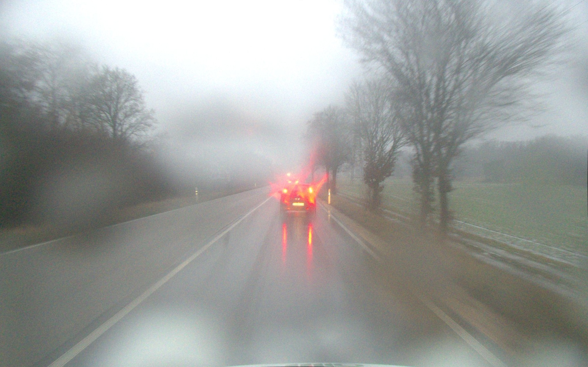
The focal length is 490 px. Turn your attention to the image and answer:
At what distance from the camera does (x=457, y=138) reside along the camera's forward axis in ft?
66.5

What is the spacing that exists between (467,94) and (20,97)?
17.1 metres

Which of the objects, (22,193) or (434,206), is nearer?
(22,193)

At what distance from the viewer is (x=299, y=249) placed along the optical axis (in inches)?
838

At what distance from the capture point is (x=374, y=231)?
1572 centimetres

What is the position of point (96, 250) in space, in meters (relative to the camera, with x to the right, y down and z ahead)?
(-4.37, 1.45, 10.68)

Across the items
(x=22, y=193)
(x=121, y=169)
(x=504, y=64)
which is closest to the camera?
(x=504, y=64)

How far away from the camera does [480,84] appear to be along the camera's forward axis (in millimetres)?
18448

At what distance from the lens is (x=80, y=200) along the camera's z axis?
75.7 ft

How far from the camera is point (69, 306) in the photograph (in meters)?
6.02

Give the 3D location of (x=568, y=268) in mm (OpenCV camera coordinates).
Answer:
(11064, 3438, 20311)

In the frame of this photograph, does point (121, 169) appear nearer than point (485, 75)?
No

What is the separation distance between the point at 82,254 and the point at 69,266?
1606 mm

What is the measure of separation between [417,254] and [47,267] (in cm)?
725

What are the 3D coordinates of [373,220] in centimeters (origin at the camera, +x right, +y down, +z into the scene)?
(295, 152, 1951)

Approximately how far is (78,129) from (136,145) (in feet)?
140

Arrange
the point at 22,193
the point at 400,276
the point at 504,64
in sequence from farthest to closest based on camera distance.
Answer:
the point at 22,193
the point at 504,64
the point at 400,276

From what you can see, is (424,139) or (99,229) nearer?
(99,229)

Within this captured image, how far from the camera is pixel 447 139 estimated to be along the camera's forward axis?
19879 mm

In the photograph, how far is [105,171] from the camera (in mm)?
26910

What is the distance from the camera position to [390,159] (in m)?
34.4

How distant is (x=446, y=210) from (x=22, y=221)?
16637mm

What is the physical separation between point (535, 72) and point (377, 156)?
16.1m
